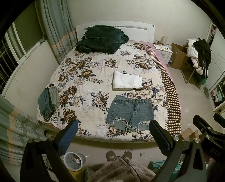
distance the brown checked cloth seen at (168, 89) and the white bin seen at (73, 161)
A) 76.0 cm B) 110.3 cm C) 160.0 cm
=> C)
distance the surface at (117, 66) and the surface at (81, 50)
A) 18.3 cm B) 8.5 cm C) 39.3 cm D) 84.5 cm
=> D)
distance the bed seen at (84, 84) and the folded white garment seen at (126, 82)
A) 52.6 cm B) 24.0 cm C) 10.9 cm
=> A)
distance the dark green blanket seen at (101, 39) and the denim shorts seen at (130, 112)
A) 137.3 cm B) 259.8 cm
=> A)
